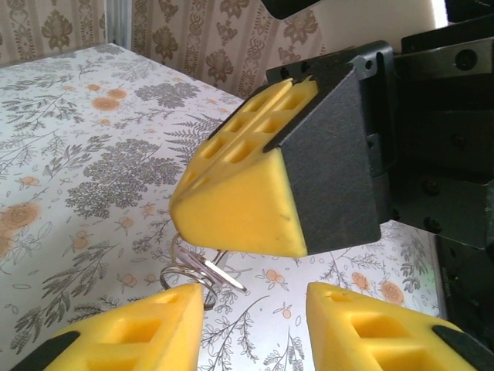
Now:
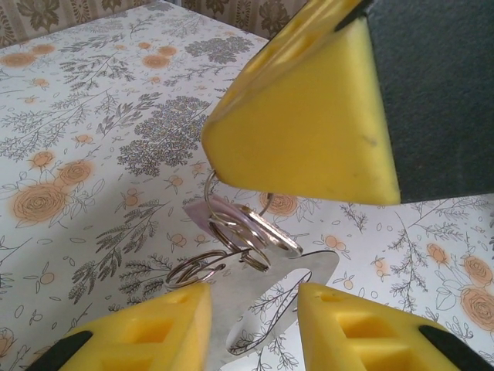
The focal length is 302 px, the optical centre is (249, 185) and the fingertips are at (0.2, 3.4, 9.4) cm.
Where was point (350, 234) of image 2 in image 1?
[288, 267]
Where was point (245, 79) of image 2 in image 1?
[201, 163]
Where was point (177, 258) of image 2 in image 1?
[128, 299]
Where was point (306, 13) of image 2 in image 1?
[244, 116]
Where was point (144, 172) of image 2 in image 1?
[94, 214]
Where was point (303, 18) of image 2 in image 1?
[243, 120]
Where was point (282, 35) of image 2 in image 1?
[228, 129]
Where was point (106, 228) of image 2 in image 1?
[54, 272]
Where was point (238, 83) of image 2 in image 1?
[196, 165]
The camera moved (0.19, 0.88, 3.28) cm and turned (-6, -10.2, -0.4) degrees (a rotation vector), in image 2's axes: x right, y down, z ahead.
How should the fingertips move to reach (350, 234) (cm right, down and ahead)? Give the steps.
Match in image 1: (288, 267)
Lens distortion: small
With the camera's turn undone = (288, 267) rotated by (6, 10.2, 0.4) degrees = (343, 237)
Disparity in x = 343 - 350 = -7 px, too small to triangulate
Depth ≈ 29.1 cm
Right of the camera = (x - centre x) * depth / focal length = (350 - 249) * 29.1 / 302 = 9.7 cm
Down from the camera = (y - centre y) * depth / focal length = (234 - 185) * 29.1 / 302 = 4.7 cm
Offset = (right, down, depth) - fingertips = (9.7, 4.7, 29.1) - (0.2, 3.4, 9.4) = (9.5, 1.3, 19.7) cm
If I closed now, would that point be between the fingertips? no
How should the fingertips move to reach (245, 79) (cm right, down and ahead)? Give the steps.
Match in image 1: (201, 163)
Lens distortion: small
With the camera's turn undone = (201, 163) rotated by (6, 10.2, 0.4) degrees = (255, 131)
Disparity in y = 131 - 79 = 52 px
Pixels from centre = 131 - 185 = -54 px
Depth = (focal length * move down - pixels from centre * move ahead) / disparity = (302 * 0.88 - (-54) * 3.28) / 52 = (265.76 - (-177.12)) / 52 = 442.88 / 52 = 8.5 cm
Right of the camera = (x - centre x) * depth / focal length = (245 - 249) * 8.5 / 302 = -0.1 cm
Down from the camera = (y - centre y) * depth / focal length = (79 - 185) * 8.5 / 302 = -3.0 cm
Offset = (right, down, depth) - fingertips = (-0.1, -3.0, 8.5) - (0.2, 3.4, 9.4) = (-0.3, -6.4, -0.9) cm
If I closed now, would that point be between the fingertips? no
